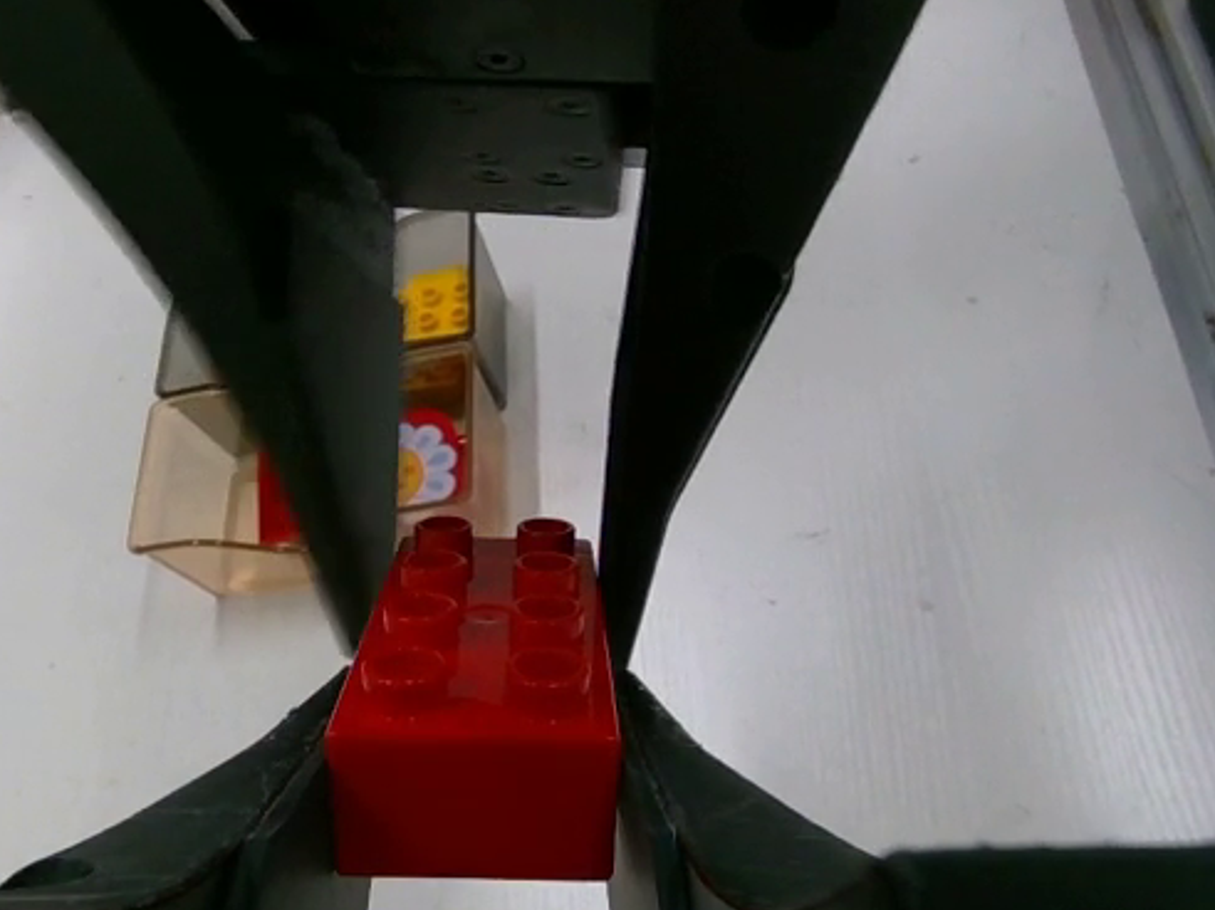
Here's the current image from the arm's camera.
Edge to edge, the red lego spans 1.2 inches.
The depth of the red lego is 4.1 inches.
